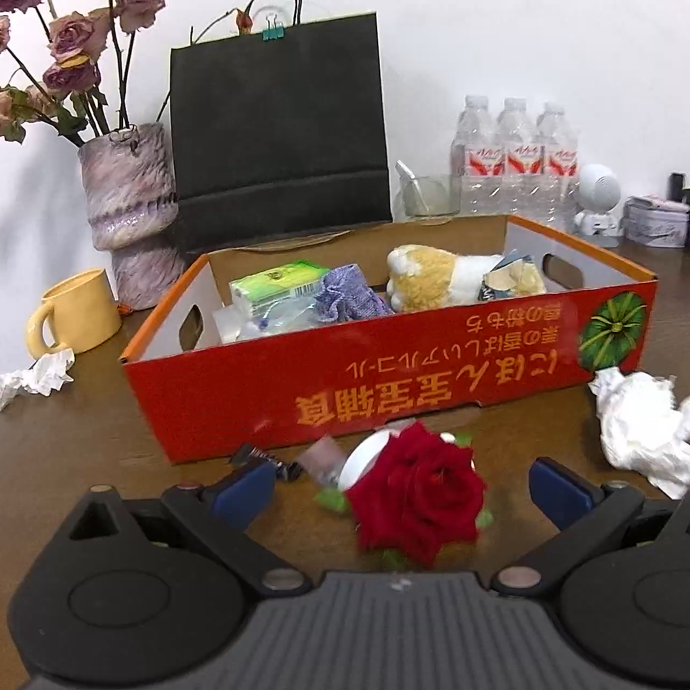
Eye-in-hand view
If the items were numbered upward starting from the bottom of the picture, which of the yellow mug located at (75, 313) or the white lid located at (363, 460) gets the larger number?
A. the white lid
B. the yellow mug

B

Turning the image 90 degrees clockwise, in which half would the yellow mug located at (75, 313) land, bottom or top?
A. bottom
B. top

B

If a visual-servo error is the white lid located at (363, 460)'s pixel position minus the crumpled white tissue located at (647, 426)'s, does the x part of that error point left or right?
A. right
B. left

B

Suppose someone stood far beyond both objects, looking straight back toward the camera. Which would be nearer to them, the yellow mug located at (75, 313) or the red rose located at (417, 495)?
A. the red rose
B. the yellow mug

B

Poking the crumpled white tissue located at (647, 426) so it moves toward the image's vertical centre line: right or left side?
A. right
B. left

A

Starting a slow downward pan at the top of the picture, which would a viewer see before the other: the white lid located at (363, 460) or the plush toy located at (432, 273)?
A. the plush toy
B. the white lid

A

